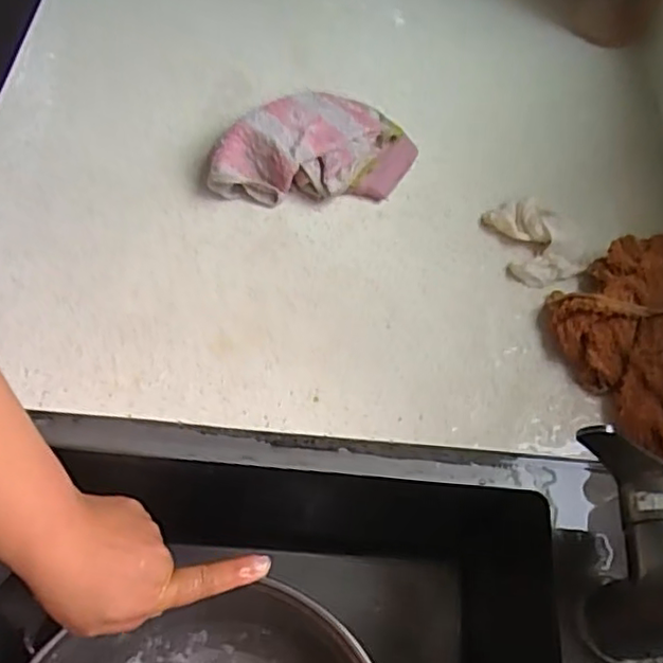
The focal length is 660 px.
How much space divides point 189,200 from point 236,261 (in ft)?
0.22

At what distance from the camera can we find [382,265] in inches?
20.13

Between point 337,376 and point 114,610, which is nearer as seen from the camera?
point 114,610

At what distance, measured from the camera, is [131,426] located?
0.44 metres

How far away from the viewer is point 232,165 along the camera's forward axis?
0.51m

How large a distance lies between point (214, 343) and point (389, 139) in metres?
0.23

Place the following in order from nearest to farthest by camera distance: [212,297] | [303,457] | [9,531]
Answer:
[9,531]
[303,457]
[212,297]

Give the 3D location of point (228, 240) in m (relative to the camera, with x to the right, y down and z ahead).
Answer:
(-0.081, -0.071, 0.517)

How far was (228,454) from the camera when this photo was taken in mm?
436

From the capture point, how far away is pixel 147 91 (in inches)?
23.57

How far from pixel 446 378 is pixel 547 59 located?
36.5 cm

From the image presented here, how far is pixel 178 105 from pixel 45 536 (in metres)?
0.38

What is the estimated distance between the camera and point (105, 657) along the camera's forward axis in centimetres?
50.3

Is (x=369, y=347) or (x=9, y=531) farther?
(x=369, y=347)

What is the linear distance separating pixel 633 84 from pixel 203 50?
40.0 centimetres

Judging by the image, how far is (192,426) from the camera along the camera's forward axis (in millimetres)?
441

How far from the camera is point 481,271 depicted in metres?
0.51

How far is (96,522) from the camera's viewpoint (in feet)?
1.36

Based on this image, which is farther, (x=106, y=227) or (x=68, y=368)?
(x=106, y=227)

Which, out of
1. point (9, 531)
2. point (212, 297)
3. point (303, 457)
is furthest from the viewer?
point (212, 297)

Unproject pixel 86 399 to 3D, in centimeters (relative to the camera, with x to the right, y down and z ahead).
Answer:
(-16.5, 4.6, 44.5)

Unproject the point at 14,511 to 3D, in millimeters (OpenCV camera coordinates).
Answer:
(-178, 101, 371)

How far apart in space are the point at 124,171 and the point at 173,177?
4.0cm
